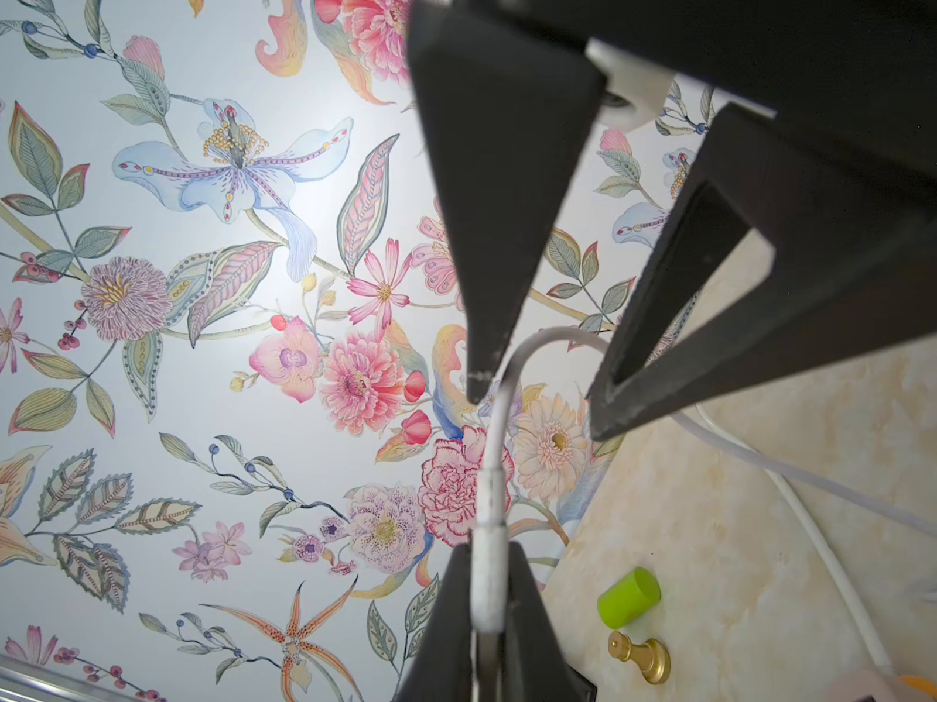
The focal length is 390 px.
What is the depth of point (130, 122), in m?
0.438
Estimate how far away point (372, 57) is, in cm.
45.8
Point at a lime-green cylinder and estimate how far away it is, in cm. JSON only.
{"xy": [630, 598], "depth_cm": 35.2}
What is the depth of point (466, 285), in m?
0.073
